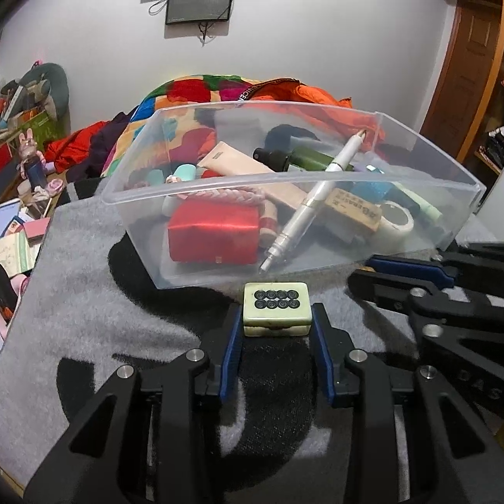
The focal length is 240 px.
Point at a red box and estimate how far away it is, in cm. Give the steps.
Position in the image: (205, 230)
Endpoints: (167, 228), (259, 232)
Size in pixels = sqrt((259 - 167)^2 + (232 - 228)^2) = 92 px
Real size ≈ 4.5 cm
Distance from the camera = focal length * real size / size in pixels = 240 * 4.5 / 92 = 11.7 cm
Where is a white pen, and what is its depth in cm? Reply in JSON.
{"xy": [296, 228], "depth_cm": 12.3}
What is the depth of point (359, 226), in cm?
13.6
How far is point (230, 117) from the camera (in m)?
0.205
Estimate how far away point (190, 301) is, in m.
0.128
